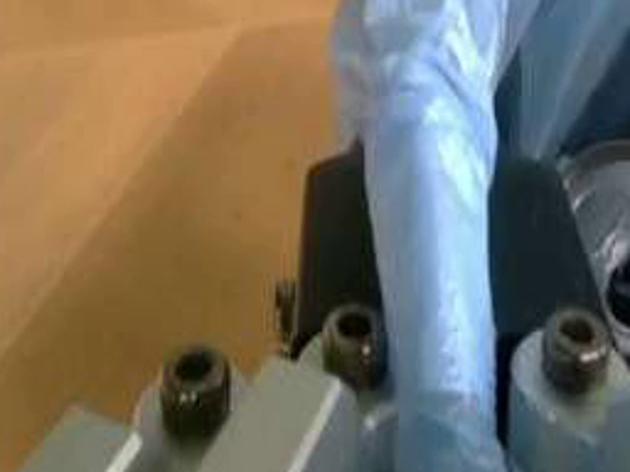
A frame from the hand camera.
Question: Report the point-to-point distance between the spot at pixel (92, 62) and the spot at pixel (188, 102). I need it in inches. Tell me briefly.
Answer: ~2.6 in

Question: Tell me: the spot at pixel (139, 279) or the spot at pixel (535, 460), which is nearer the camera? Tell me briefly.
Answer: The spot at pixel (535, 460) is nearer.

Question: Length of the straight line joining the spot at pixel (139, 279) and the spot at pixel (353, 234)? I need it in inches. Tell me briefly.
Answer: They're about 14.6 in apart.

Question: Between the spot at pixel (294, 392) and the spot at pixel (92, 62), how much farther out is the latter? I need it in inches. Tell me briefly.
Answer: Looks like 16.9 in.

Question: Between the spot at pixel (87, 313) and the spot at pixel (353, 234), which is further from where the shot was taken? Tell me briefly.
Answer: The spot at pixel (87, 313) is deeper.

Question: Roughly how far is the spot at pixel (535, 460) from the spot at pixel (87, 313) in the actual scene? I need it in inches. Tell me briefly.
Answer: I get 15.7 in.

